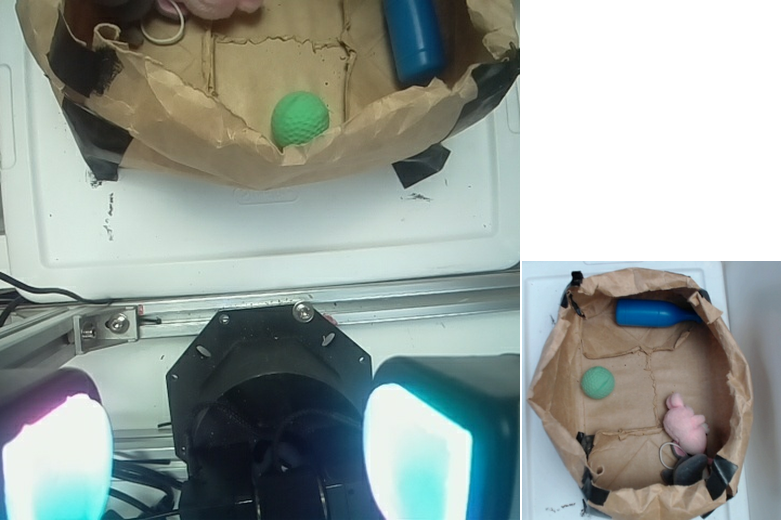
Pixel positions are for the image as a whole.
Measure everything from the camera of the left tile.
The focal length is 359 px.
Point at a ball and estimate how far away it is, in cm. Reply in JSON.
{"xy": [300, 117], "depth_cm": 26.0}
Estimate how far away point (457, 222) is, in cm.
27.6
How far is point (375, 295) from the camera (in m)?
0.279
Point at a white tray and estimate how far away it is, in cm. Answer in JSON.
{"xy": [274, 239], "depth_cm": 28.5}
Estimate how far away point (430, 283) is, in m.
0.276
